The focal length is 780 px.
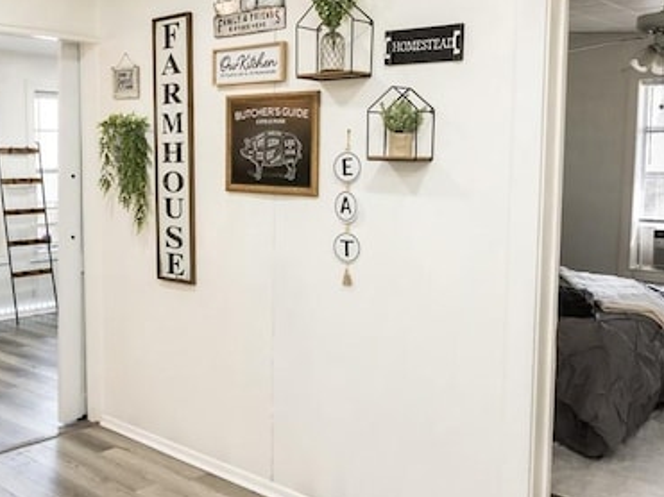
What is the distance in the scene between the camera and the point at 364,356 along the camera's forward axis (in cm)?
313

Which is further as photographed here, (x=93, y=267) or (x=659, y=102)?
(x=659, y=102)

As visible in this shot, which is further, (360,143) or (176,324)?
(176,324)

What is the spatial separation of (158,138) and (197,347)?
3.48 feet

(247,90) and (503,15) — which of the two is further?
(247,90)

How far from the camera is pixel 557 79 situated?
2.60 m

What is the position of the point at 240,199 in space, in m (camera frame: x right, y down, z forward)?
(-0.42, -0.22, 3.50)

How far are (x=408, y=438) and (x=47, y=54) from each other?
18.8 ft

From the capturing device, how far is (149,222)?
3923 millimetres

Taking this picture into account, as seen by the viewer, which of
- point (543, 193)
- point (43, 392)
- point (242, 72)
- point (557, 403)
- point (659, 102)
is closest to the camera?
point (543, 193)

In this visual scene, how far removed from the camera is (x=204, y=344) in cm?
373

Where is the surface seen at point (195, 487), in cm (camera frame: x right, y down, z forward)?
(-63, 110, 355)

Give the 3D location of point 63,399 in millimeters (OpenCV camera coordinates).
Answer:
(-1517, 855, 4305)

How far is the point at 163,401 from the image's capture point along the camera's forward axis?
3.97 metres

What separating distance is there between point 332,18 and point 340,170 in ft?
1.93

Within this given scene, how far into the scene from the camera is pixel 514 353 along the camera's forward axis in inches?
106

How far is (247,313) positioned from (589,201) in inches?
177

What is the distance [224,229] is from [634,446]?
2422mm

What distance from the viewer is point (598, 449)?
398 centimetres

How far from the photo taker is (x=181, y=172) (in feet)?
12.2

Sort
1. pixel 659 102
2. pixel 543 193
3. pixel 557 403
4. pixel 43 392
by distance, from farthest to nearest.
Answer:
pixel 659 102, pixel 43 392, pixel 557 403, pixel 543 193

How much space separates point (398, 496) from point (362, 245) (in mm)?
984

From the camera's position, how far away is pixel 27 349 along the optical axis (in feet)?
19.7
